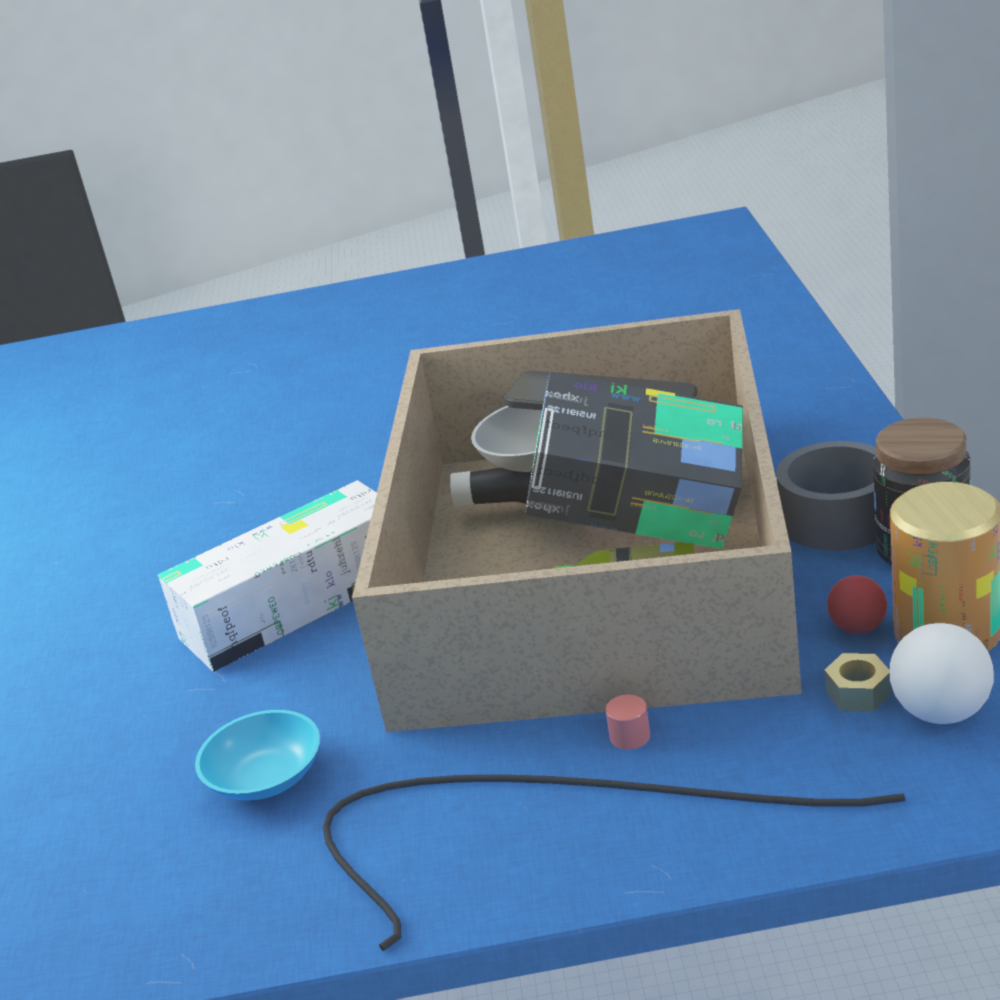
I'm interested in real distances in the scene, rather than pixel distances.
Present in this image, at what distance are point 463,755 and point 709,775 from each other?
17.5cm

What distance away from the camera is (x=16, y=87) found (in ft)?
13.211

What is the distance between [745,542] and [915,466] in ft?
0.564

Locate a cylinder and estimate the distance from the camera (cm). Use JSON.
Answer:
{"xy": [628, 722], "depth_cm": 103.0}

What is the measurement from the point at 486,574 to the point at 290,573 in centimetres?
16.3

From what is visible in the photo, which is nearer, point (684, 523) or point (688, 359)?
point (684, 523)

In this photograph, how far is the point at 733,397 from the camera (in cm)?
138.2

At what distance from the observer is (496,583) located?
3.379 ft

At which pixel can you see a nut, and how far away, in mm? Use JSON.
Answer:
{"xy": [858, 682], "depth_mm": 1034}

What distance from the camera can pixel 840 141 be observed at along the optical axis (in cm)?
463.3

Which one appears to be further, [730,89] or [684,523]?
[730,89]

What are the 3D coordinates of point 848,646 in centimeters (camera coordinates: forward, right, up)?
(110.3, 25.4, -10.7)

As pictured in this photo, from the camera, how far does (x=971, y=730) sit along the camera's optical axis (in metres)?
1.005

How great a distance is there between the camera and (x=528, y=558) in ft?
4.160

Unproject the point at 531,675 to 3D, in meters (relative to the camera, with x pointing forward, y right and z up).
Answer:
(1.069, 0.022, -0.124)

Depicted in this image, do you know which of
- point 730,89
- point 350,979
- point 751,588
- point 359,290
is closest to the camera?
point 350,979

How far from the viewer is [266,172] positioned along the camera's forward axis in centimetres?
439.4

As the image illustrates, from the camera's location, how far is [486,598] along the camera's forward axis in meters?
1.037

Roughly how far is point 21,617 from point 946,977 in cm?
123.3
